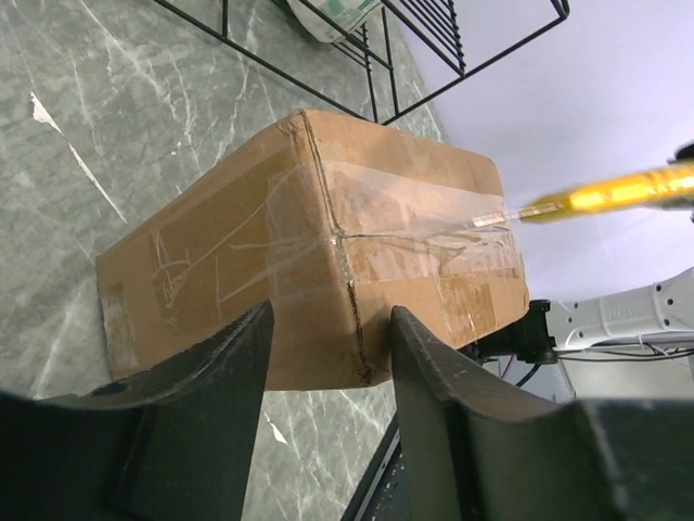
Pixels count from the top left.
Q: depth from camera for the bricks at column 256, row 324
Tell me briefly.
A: I can't see the bricks here.
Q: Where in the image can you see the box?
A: column 272, row 282
